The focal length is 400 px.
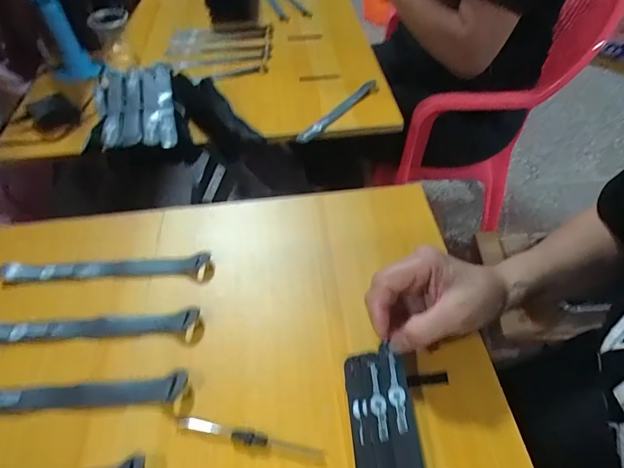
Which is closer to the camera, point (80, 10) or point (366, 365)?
point (366, 365)

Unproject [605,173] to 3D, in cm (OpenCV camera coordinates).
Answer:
(113.9, -23.6, 144.5)

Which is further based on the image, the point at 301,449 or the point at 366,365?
the point at 366,365

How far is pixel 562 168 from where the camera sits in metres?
1.420

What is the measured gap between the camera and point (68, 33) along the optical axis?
69.4 centimetres

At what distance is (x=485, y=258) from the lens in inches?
35.03

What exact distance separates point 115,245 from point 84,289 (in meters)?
0.049

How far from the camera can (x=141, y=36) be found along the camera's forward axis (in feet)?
3.495

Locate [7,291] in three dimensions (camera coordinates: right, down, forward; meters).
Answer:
(-0.283, 0.054, 0.406)

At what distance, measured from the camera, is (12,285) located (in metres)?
0.409

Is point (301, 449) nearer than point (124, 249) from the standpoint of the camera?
Yes

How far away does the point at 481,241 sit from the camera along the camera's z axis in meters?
0.911

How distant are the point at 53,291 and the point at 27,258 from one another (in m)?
0.047

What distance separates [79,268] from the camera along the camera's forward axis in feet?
1.370

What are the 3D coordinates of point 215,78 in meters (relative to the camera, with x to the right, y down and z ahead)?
(-0.170, -0.279, 0.740)

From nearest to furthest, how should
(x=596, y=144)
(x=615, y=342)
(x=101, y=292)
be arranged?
(x=615, y=342), (x=101, y=292), (x=596, y=144)

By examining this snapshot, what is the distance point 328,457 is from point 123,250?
0.915ft

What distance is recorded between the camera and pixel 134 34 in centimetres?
106.4

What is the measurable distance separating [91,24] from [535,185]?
4.555 ft

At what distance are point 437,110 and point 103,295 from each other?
0.583 metres

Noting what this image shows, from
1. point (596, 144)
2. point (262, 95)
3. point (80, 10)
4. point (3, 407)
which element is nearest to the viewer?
point (3, 407)

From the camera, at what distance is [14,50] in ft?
2.503
